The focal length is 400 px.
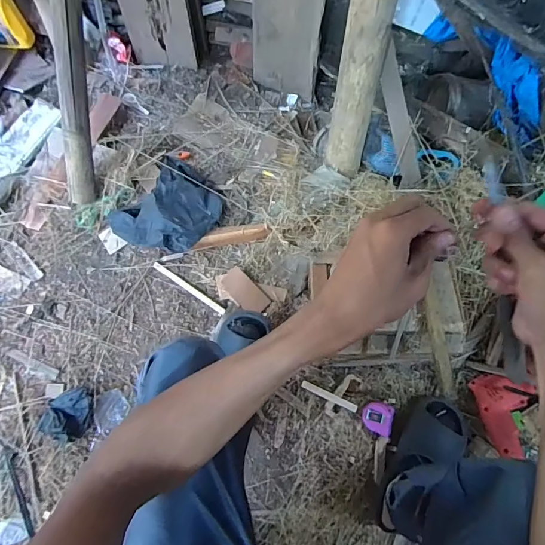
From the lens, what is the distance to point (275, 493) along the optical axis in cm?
78.0

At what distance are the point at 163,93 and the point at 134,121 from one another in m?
0.113

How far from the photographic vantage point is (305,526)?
0.747 meters

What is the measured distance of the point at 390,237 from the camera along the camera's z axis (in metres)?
0.286

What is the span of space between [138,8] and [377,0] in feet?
2.122

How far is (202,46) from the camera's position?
112.5cm

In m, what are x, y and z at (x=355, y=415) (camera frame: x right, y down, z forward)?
(0.166, 0.287, 0.811)

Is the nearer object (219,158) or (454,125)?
(454,125)

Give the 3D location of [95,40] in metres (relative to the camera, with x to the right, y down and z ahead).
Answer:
(-0.501, -0.657, 1.142)

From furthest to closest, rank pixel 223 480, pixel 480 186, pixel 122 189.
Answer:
pixel 122 189 → pixel 480 186 → pixel 223 480

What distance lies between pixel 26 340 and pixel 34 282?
13.6cm

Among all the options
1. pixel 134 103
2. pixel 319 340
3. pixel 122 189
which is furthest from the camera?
pixel 134 103

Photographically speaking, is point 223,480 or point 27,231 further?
point 27,231

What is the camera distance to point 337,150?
901 millimetres

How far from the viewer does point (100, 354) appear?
0.873 metres

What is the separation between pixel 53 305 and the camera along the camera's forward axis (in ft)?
2.962

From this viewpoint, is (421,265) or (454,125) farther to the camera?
(454,125)

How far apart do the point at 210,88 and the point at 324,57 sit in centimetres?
31.6

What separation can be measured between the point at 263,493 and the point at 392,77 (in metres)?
0.886

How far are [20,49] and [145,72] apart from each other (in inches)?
14.06

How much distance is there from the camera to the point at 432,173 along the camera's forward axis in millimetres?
891

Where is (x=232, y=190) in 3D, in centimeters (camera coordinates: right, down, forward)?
(-9.7, -20.0, 98.9)

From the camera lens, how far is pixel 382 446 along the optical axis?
0.786 meters
